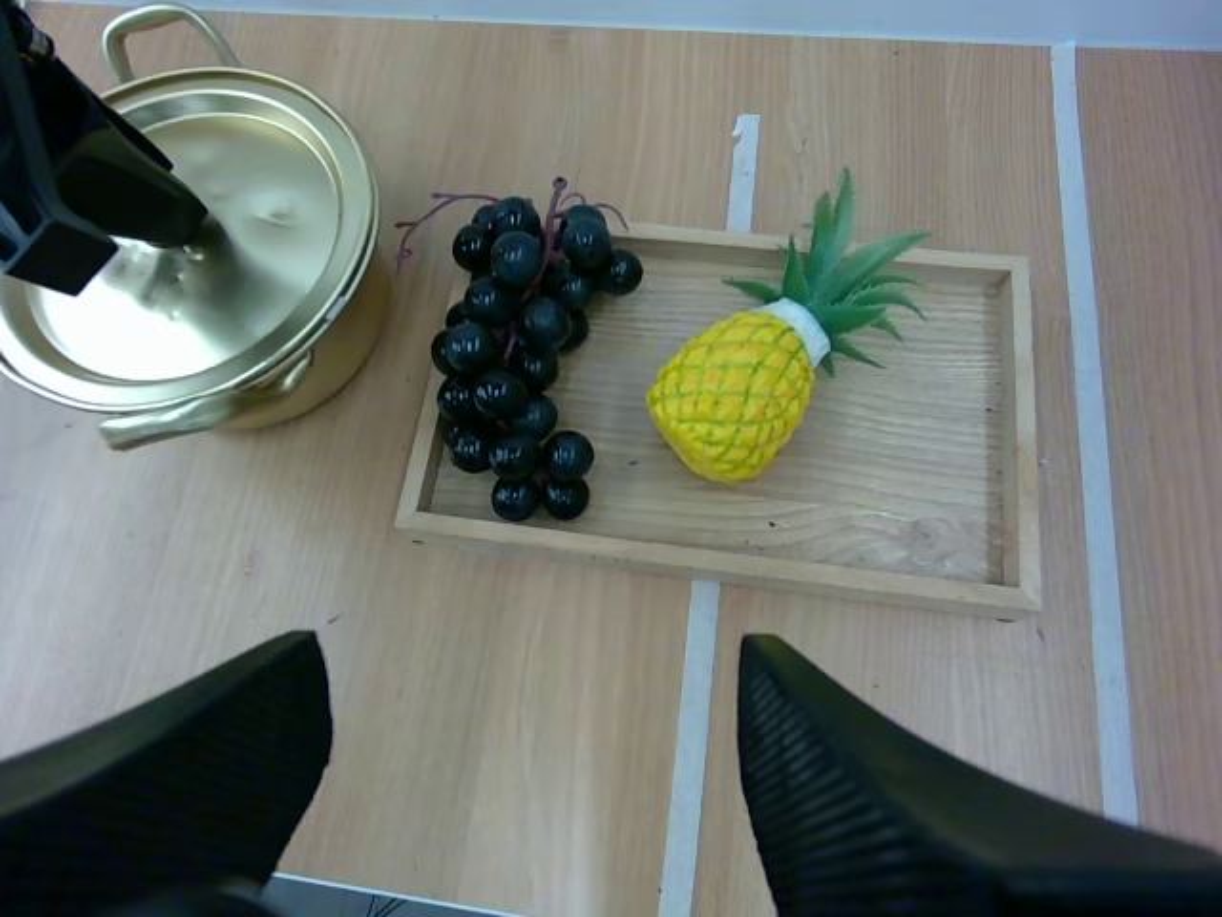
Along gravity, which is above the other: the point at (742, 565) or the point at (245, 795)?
the point at (245, 795)
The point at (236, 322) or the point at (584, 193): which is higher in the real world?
the point at (236, 322)
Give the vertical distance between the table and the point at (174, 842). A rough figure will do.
238 mm
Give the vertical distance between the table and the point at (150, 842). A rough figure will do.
242 mm
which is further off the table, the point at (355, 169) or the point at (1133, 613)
the point at (355, 169)
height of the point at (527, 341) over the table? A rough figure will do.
52 mm
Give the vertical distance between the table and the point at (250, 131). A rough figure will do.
70 mm
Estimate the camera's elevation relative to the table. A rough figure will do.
321 mm
